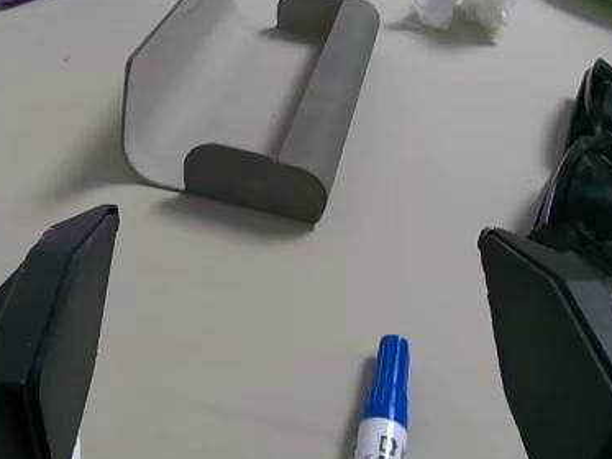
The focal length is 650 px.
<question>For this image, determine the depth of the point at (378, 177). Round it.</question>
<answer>In this image, the depth of the point at (378, 177) is roughly 12 inches.</answer>
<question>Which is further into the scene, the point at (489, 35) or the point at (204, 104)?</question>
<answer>For the point at (489, 35) versus the point at (204, 104), the deeper object is the point at (489, 35).</answer>
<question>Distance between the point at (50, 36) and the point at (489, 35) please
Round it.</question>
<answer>The distance separating the point at (50, 36) and the point at (489, 35) is roughly 10 inches.</answer>
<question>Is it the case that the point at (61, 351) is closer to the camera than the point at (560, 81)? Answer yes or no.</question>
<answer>yes</answer>
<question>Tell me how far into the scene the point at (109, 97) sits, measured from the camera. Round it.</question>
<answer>From where the picture was taken, the point at (109, 97) is about 12 inches away.</answer>
